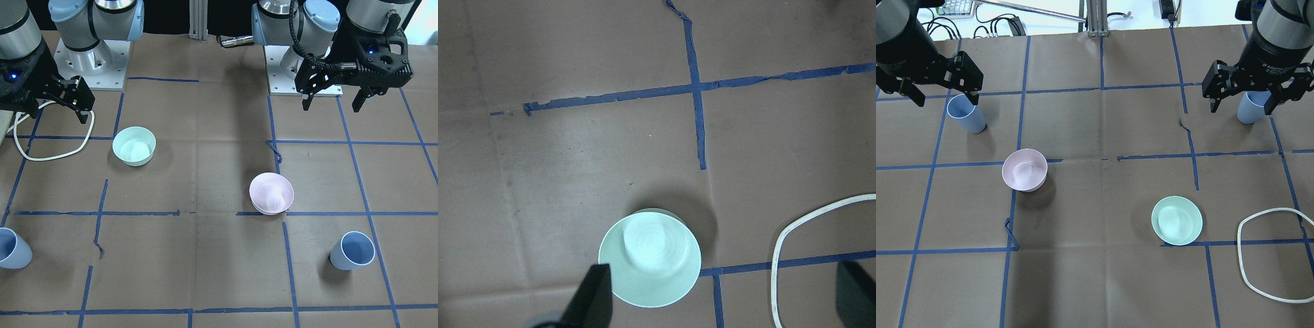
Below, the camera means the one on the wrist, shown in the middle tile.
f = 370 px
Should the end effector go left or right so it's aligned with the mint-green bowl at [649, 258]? left
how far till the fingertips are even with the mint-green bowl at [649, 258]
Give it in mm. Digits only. 301
